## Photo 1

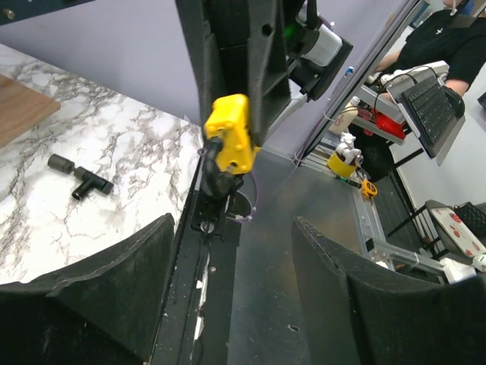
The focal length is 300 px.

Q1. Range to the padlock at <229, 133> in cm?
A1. Around 19.2 centimetres.

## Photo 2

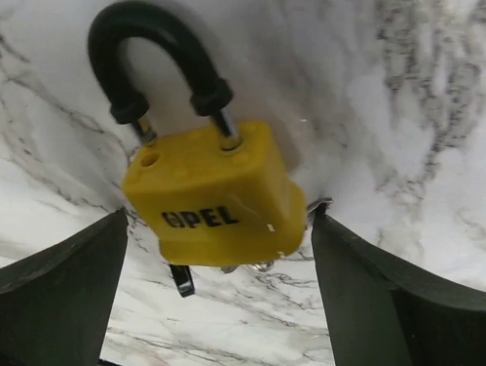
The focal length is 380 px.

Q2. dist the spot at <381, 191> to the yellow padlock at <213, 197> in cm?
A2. Looks like 6.8 centimetres.

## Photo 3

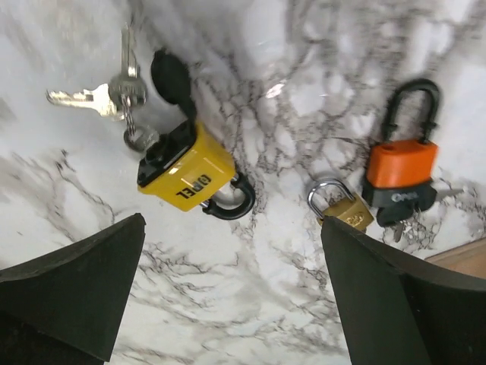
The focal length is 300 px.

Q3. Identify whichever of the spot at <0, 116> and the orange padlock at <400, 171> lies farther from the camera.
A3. Farther: the orange padlock at <400, 171>

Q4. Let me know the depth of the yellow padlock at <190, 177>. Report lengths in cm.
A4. Close to 16.3 centimetres.

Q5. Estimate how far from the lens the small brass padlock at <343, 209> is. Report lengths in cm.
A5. Approximately 22.6 centimetres.

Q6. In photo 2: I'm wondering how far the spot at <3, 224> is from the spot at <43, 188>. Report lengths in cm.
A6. ~3.9 centimetres

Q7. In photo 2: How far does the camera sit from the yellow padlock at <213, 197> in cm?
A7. 10.2 centimetres or so.

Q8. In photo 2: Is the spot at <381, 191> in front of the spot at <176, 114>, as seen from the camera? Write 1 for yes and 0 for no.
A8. 0

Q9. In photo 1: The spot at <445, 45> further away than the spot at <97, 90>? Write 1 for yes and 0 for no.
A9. 1

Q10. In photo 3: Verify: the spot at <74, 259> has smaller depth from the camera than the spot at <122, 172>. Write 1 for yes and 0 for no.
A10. 1

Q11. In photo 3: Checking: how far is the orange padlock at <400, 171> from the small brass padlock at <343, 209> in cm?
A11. ~5.0 centimetres

